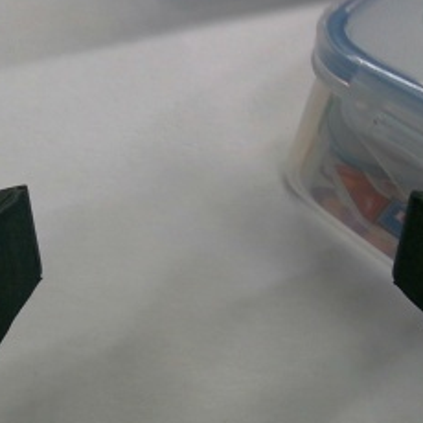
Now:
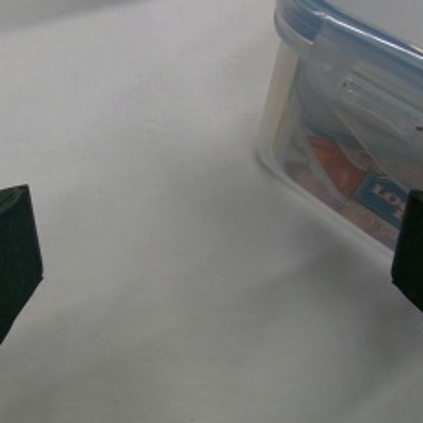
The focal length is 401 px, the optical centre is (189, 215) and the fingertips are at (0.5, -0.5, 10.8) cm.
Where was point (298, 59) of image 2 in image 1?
[330, 95]
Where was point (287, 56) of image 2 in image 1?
[320, 91]
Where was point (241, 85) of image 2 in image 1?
[273, 114]
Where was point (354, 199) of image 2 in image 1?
[377, 224]
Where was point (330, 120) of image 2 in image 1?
[358, 151]
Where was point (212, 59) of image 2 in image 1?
[244, 89]
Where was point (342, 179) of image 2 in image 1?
[366, 205]
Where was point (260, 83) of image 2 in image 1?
[288, 113]
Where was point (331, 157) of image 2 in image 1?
[358, 184]
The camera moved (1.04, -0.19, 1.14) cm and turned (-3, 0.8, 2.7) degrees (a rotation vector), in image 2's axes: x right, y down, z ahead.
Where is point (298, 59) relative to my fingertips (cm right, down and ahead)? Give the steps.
In image 1: (330, 95)
Lens distortion: small
Without the rotation = (330, 95) rotated by (3, -0.8, -2.7) degrees = (320, 66)
Parallax in x = 320 - 298 = 22 px
Pixels from centre = 320 - 189 = 131 px
Depth = (focal length * move right - pixels from centre * move ahead) / parallax = (401 * 1.04 - 131 * 1.14) / 22 = (417.04 - 149.34) / 22 = 267.7 / 22 = 12.2 cm
Right of the camera = (x - centre x) * depth / focal length = (298 - 189) * 12.2 / 401 = 3.3 cm
Down from the camera = (y - centre y) * depth / focal length = (59 - 215) * 12.2 / 401 = -4.7 cm
Offset = (right, down, depth) - fingertips = (3.3, -4.7, 12.2) - (0.5, -0.5, 10.8) = (2.8, -4.2, 1.4) cm
Would the fingertips close on that exact spot? no
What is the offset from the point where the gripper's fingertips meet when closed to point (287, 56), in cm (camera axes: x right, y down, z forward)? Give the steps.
In image 1: (320, 91)
Lens distortion: small
Without the rotation = (320, 91) rotated by (3, -0.8, -2.7) degrees = (310, 62)
Parallax in x = 310 - 287 = 23 px
Pixels from centre = 310 - 189 = 121 px
Depth = (focal length * move right - pixels from centre * move ahead) / parallax = (401 * 1.04 - 121 * 1.14) / 23 = (417.04 - 137.94) / 23 = 279.1 / 23 = 12.1 cm
Right of the camera = (x - centre x) * depth / focal length = (287 - 189) * 12.1 / 401 = 3.0 cm
Down from the camera = (y - centre y) * depth / focal length = (56 - 215) * 12.1 / 401 = -4.8 cm
Offset = (right, down, depth) - fingertips = (3.0, -4.8, 12.1) - (0.5, -0.5, 10.8) = (2.5, -4.3, 1.3) cm
Would the fingertips close on that exact spot? no
